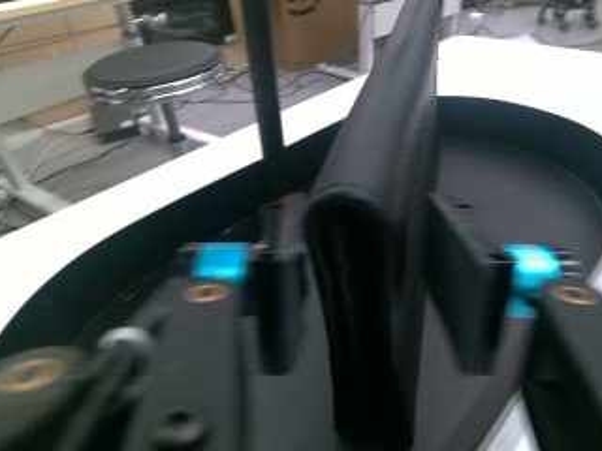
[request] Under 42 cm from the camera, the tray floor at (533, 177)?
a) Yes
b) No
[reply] a
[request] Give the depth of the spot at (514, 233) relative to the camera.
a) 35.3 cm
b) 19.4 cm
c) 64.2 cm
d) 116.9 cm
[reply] b
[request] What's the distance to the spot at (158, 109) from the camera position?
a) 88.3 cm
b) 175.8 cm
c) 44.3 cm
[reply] b
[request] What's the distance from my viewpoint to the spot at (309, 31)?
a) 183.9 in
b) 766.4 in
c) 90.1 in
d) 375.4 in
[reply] c
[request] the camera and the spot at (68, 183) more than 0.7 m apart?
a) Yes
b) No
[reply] a
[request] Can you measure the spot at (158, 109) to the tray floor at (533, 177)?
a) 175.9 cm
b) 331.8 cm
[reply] a
